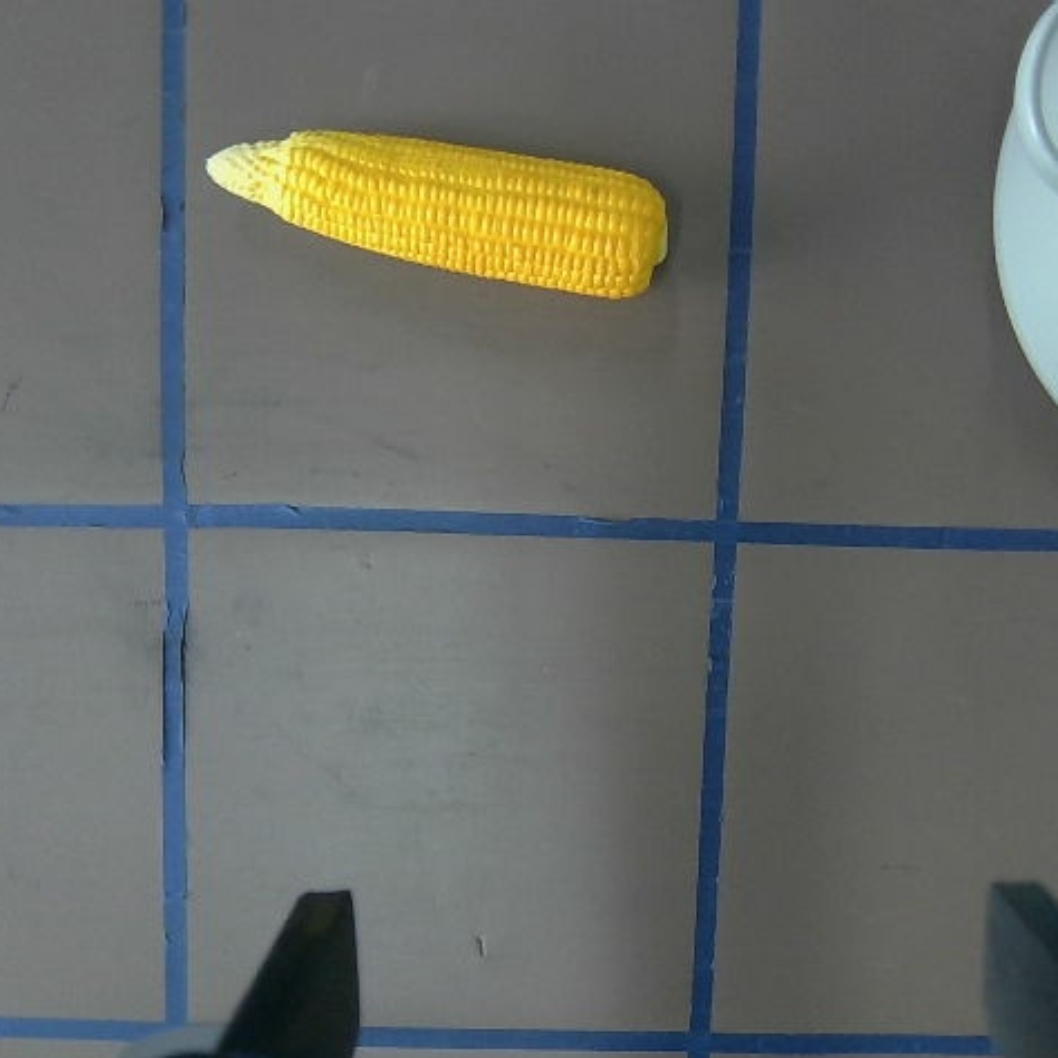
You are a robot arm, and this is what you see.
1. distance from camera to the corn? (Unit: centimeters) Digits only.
39.4
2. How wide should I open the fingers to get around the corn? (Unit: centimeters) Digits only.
4.6
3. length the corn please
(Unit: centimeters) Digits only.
18.3
